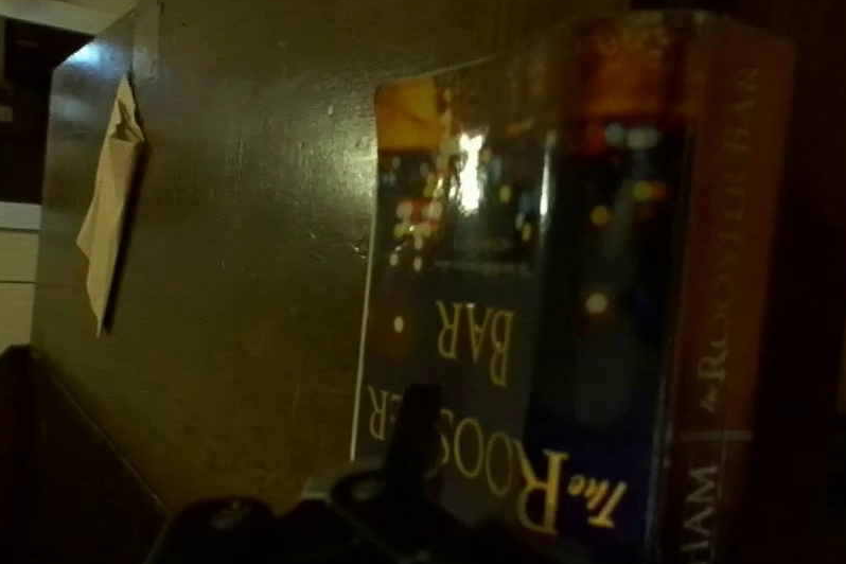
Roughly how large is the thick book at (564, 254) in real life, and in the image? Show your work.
Actual span ≈ 10.2 cm
Endpoints: (535, 533), (590, 20)
Span in the image = √((590 − 535)² + (533 − 20)²) = 516 px
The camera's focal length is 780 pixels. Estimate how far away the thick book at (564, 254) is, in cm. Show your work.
Distance from the camera = focal length × actual span ÷ span in the image = 780 × 10.2 ÷ 516 = 15.4 cm
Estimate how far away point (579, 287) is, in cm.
15.2
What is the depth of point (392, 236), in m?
0.210
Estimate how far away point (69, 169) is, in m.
0.794
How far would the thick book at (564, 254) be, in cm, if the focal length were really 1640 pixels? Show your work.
Distance from the camera = focal length × actual span ÷ span in the image = 1640 × 10.2 ÷ 516 = 32.4 cm
